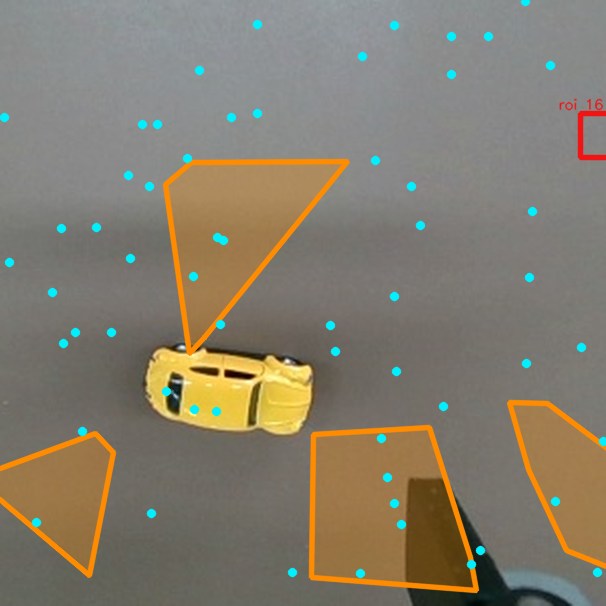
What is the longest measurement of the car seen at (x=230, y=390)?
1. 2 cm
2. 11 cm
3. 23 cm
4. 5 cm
2
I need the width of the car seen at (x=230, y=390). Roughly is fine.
5 cm
